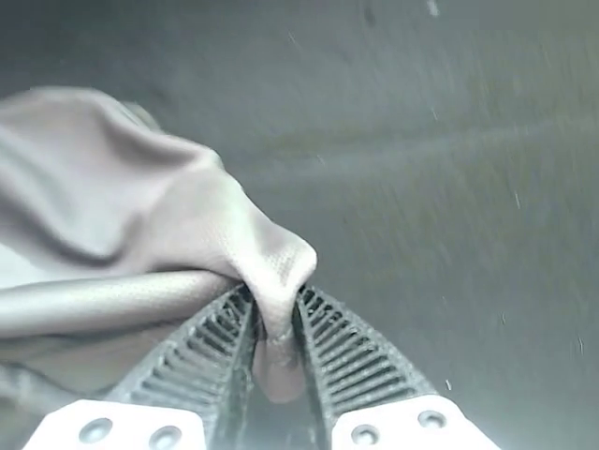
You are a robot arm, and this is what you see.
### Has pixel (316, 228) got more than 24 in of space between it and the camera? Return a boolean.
False

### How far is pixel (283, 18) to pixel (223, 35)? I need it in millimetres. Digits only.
44

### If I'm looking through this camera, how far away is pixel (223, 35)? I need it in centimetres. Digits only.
27.7

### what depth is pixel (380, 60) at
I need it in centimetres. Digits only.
30.3

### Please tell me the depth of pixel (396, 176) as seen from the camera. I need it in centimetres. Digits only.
28.6

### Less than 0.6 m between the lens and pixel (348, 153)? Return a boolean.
True

